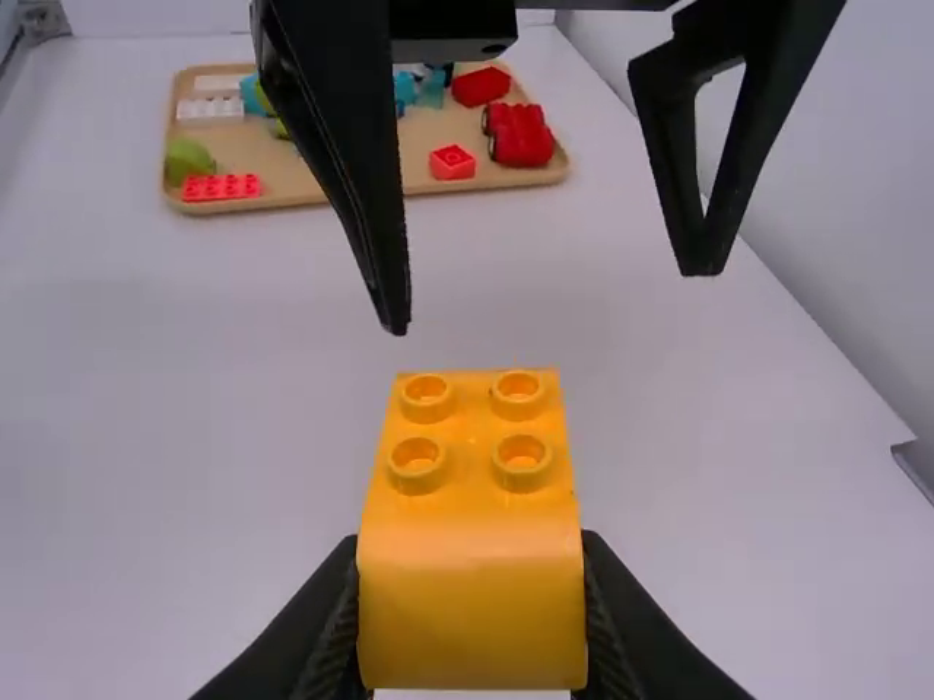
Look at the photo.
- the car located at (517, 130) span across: 6 centimetres
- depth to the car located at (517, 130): 56 centimetres
